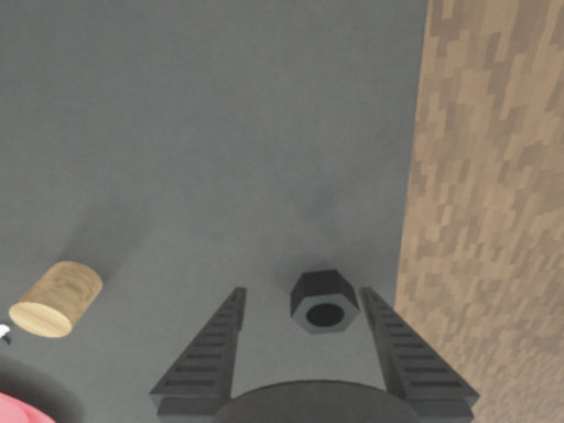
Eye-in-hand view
- camera depth of the nut located at (320, 292): 16.2 centimetres
- farther item, pixel (74, 407) vs the cylinder located at (57, 300): pixel (74, 407)
- camera range to pixel (541, 376): 173.2 centimetres
- 3D distance between pixel (542, 239) and the nut located at (320, 292): 144.4 centimetres
- pixel (43, 78) range from camera: 11.6 centimetres
- farther of pixel (507, 196) and pixel (123, 331): pixel (507, 196)
- pixel (542, 239) depth: 112.6 centimetres
